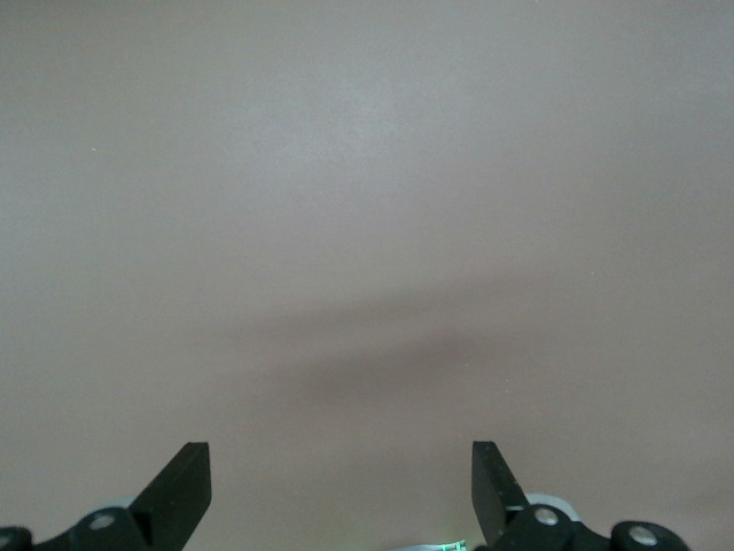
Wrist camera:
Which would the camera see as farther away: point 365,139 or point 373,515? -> point 373,515
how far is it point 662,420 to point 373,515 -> 17.2 inches
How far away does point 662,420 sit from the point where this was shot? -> 24.7 inches
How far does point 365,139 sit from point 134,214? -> 12.2 inches
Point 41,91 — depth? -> 21.2 inches
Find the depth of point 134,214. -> 22.3 inches
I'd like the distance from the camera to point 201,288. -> 23.0 inches
